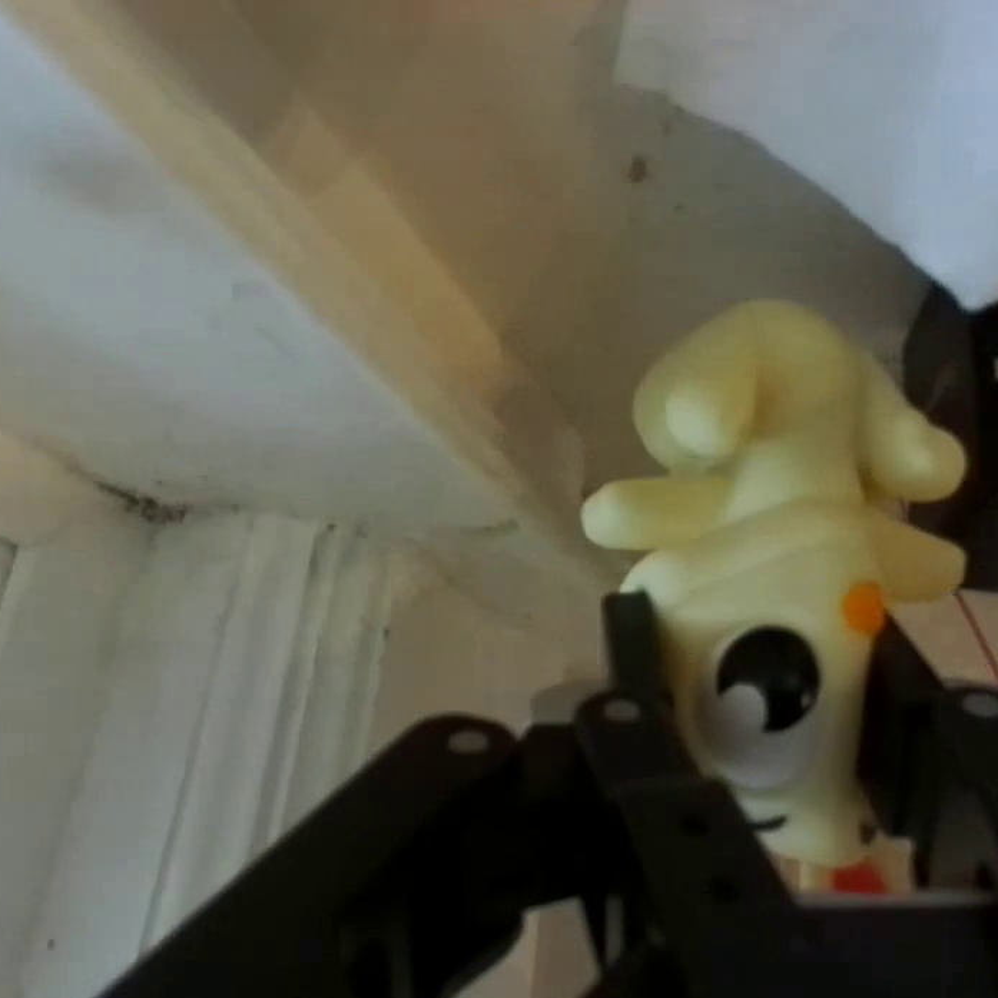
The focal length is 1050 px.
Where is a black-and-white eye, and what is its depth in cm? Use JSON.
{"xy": [758, 699], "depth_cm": 14.5}
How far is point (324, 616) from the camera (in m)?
0.221
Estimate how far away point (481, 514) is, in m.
0.217
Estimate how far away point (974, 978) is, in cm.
8.7
